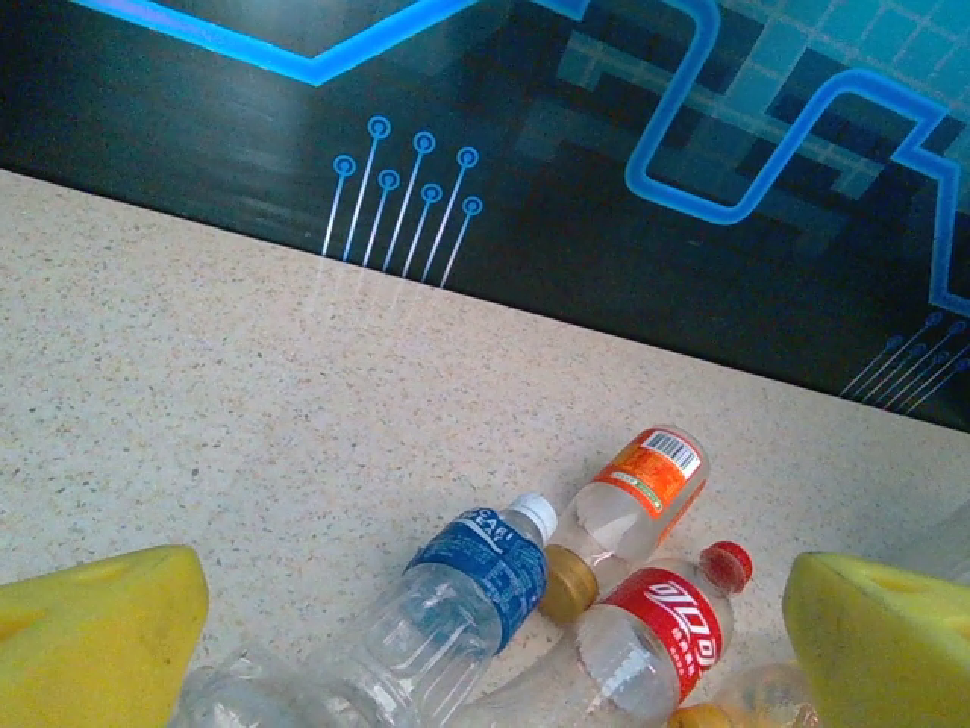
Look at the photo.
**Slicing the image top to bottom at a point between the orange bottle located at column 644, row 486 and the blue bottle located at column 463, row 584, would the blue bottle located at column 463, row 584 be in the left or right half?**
left

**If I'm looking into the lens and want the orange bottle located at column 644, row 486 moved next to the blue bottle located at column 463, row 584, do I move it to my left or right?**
right

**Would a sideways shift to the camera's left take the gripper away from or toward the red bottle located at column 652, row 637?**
away from

